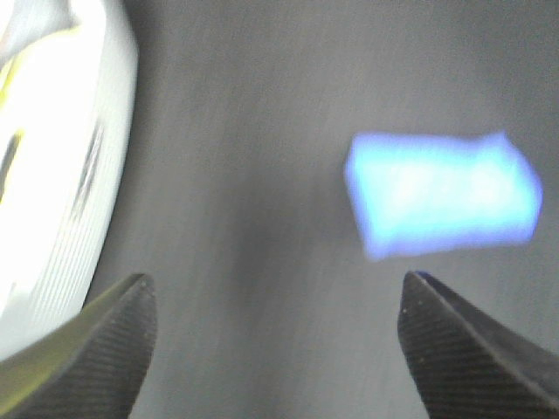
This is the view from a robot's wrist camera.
Is the surface at (x=270, y=298) more distant from the camera than 200 millimetres? Return a boolean.
Answer: true
In terms of distance to the camera, which is greater: the surface at (x=135, y=79) or the surface at (x=74, y=346)?
Answer: The surface at (x=135, y=79), I'd say.
For this photo, is the surface at (x=181, y=291) or the surface at (x=493, y=387) closer to the camera?
Answer: Closer: the surface at (x=493, y=387)
How far is the surface at (x=452, y=253) from where the picture was taken?
Answer: Roughly 471 millimetres from the viewpoint.
